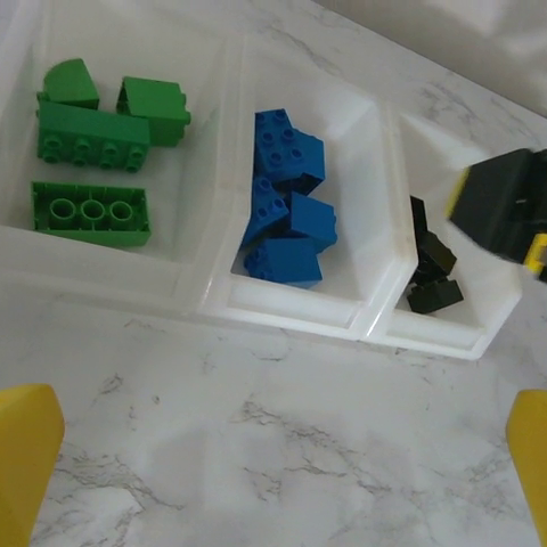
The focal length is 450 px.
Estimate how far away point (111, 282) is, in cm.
23.6
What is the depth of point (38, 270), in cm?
22.1
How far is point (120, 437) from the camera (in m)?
0.24
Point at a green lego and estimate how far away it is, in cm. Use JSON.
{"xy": [100, 215], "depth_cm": 26.5}
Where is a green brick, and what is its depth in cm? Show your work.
Pixel: (78, 136)
Opposite edges: (89, 165), (96, 110)
Span in pixels = √((96 - 89)² + (165 - 110)²) = 55 px
True span ≈ 3.4 cm
Depth = focal length × true span / span in pixels = 450 × 3.4 / 55 = 27.8 cm
